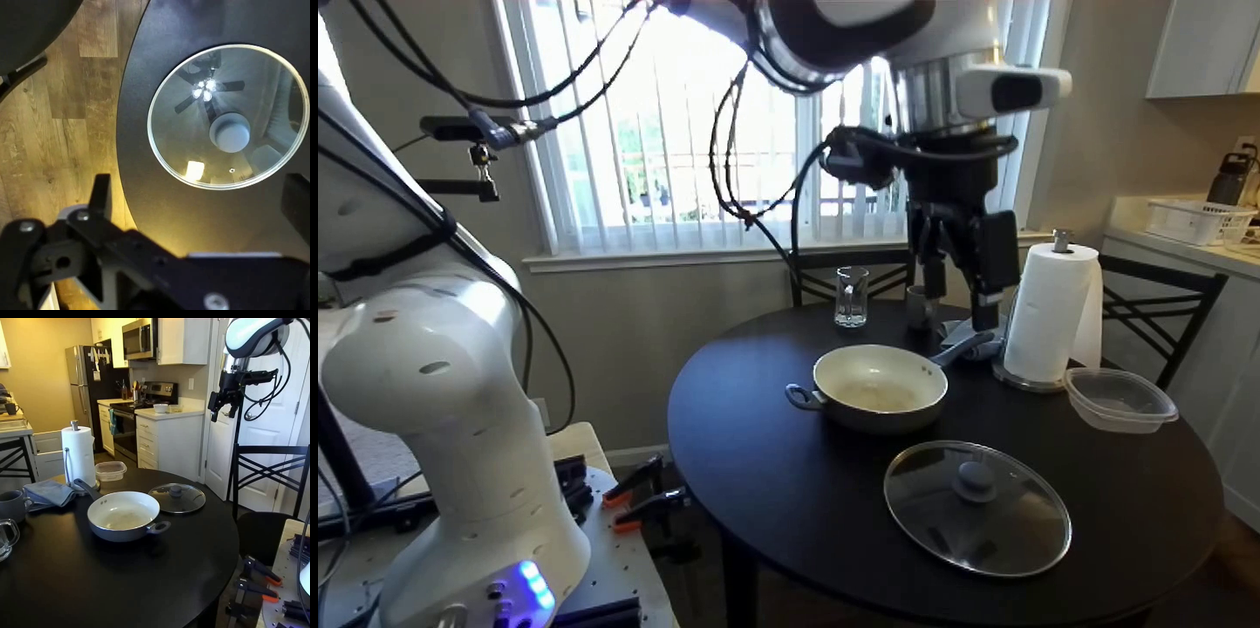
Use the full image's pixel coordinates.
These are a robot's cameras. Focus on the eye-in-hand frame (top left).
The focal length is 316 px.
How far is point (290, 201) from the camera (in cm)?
15.4
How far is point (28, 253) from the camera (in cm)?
9.5
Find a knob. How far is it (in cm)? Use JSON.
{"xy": [230, 132], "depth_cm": 50.3}
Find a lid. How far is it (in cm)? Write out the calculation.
Pixel: (189, 142)
Edge pixels: (147, 117), (309, 117)
Size in the image = 309 − 147 = 162 px
Actual size ≈ 26.9 cm
Distance from the camera = focal length × actual size ÷ size in the image = 316 × 26.9 ÷ 162 = 52.5 cm
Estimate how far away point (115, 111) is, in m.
1.40
